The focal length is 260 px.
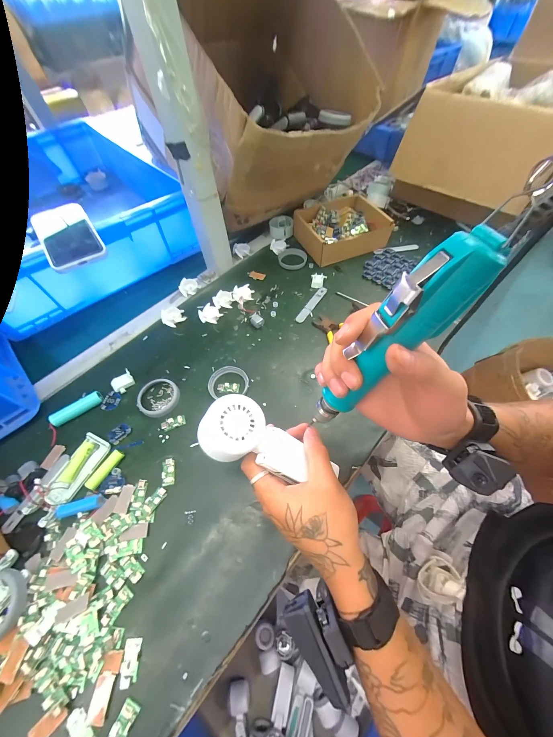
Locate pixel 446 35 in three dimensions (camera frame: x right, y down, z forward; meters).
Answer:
(0.689, -1.347, 1.054)

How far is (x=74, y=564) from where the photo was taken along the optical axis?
0.28 meters

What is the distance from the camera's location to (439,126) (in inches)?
19.07

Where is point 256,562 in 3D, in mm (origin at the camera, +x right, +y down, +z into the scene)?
(-22, 209, 281)

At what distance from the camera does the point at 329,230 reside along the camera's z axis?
22.41 inches

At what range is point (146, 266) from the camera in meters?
0.52

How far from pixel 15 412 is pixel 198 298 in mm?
316

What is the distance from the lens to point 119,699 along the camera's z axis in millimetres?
234

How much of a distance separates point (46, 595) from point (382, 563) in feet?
1.48

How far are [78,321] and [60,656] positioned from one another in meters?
0.48

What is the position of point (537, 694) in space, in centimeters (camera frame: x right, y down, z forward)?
(23.7, 29.5, 23.6)

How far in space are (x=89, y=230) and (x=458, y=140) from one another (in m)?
0.68

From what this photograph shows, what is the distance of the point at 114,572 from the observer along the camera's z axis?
282 millimetres

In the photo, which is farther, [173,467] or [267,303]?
[267,303]

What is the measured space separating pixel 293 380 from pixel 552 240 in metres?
2.58

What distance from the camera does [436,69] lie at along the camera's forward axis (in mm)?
1193

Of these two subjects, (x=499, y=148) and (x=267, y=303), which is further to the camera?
(x=499, y=148)

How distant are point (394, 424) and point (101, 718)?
370 millimetres

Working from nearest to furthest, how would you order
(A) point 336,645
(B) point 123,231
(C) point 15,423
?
(A) point 336,645 < (C) point 15,423 < (B) point 123,231

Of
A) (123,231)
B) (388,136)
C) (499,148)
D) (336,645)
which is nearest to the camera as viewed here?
(336,645)

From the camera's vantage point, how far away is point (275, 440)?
0.27 m

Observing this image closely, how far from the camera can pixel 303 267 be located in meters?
0.54

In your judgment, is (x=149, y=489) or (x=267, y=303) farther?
(x=267, y=303)
